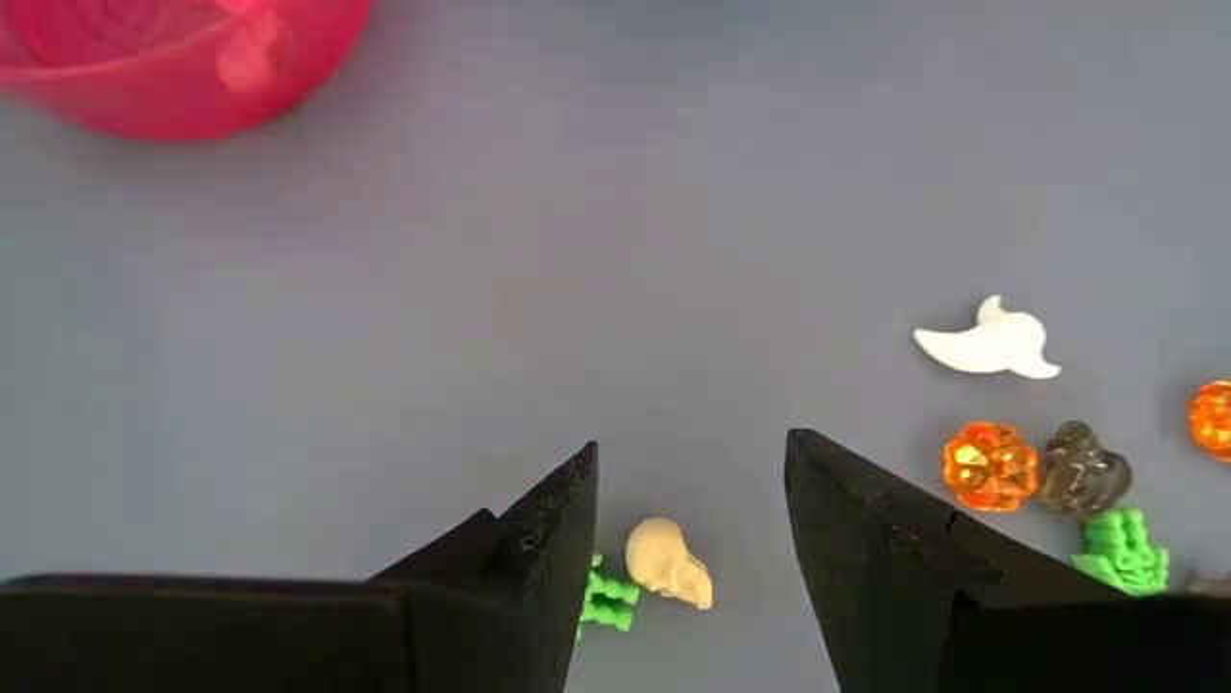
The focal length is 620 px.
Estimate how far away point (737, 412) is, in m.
0.165
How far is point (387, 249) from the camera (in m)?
0.160
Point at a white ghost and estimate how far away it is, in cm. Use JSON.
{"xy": [997, 347], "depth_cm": 16.6}
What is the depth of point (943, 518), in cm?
7.1
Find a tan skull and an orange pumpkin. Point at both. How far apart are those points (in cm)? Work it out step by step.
Tan skull: at (668, 570), depth ≈ 14.3 cm
Orange pumpkin: at (989, 470), depth ≈ 16.1 cm
Difference across the image ≈ 8.7 cm
Depth difference = 16.1 - 14.3 = 1.8 cm
Distance = sqrt(difference across the image^2 + depth difference^2) = sqrt(8.7^2 + 1.8^2) = 8.9 cm
